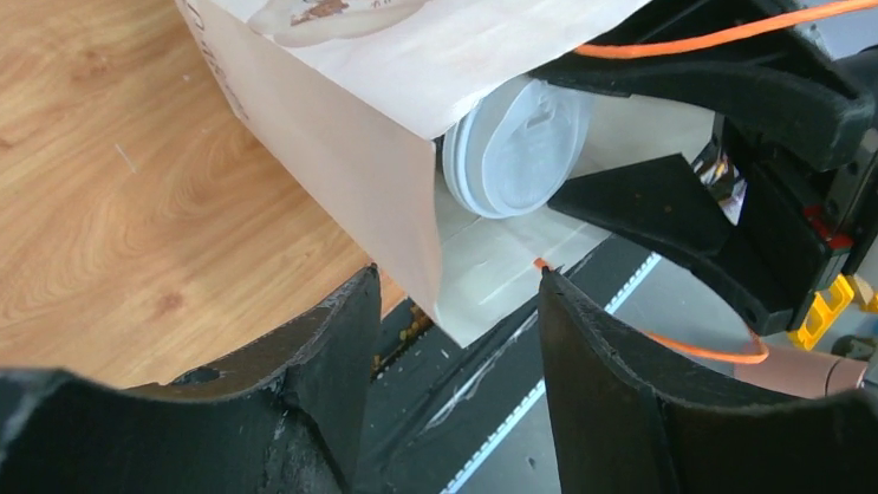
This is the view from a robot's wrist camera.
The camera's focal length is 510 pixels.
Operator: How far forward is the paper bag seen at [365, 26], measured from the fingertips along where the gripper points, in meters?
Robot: 0.098 m
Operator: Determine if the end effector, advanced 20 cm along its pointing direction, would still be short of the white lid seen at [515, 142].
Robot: no
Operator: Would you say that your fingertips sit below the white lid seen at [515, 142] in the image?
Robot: yes
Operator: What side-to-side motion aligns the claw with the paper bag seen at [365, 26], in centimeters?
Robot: 3.7 cm to the left
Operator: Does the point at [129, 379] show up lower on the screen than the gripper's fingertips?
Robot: yes
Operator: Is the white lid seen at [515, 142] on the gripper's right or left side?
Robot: right
